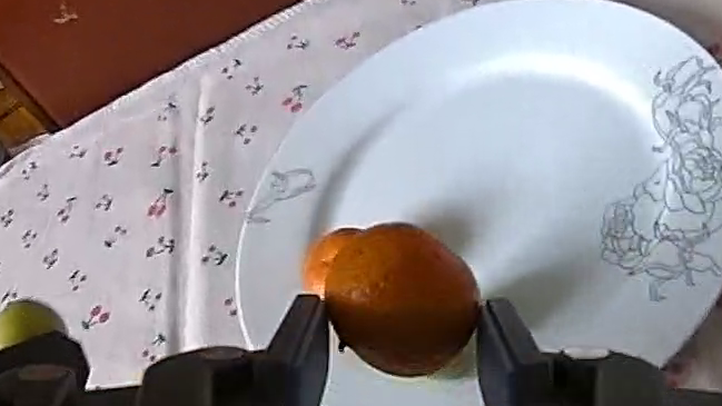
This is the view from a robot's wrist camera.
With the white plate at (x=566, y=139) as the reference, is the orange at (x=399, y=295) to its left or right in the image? Left.
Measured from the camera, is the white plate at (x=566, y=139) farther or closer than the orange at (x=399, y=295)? Farther.
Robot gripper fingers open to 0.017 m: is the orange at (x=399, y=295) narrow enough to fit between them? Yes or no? No.
